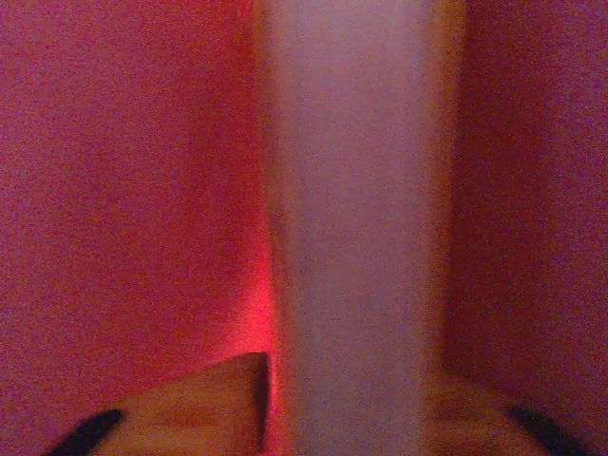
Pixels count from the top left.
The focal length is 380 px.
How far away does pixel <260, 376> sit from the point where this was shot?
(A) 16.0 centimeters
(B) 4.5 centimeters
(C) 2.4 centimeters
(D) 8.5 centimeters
D
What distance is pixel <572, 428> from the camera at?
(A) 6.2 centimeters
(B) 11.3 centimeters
A
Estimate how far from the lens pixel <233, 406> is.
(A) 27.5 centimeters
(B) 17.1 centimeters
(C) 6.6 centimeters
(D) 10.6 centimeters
C
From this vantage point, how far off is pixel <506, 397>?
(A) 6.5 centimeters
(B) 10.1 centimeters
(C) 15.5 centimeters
A
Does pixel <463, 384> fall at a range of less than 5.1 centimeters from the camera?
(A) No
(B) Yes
A
